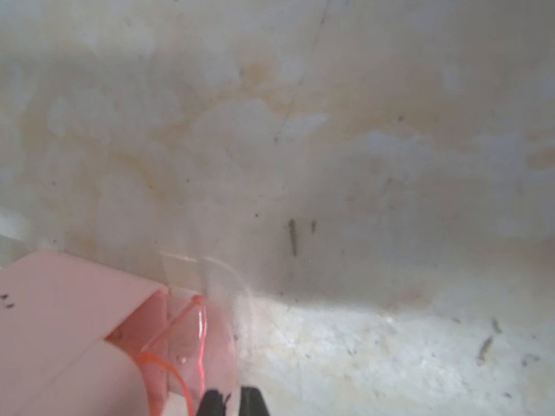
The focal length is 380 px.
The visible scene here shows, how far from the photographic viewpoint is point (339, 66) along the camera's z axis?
9.0 centimetres

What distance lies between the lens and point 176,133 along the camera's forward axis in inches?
4.28

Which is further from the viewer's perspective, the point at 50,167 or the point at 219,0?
the point at 50,167

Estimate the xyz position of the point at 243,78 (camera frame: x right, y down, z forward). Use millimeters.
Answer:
(-9, -32, 97)

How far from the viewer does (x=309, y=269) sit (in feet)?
0.367

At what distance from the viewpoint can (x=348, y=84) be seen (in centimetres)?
9.1

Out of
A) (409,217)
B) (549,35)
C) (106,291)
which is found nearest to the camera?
(549,35)

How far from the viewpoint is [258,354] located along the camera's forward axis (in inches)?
5.06

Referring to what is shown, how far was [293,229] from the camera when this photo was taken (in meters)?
0.109

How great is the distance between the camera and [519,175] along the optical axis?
0.088 meters

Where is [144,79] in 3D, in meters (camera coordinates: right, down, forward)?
(-0.039, -0.035, 0.105)

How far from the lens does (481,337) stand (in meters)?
0.104

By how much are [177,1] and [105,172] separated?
0.058 meters

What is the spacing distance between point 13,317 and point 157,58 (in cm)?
8.1

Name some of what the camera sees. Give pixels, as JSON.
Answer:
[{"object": "clear pink tray", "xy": [197, 330]}]

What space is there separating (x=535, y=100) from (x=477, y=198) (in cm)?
2.2

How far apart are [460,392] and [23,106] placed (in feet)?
0.516

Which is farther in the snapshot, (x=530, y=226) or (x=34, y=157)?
(x=34, y=157)
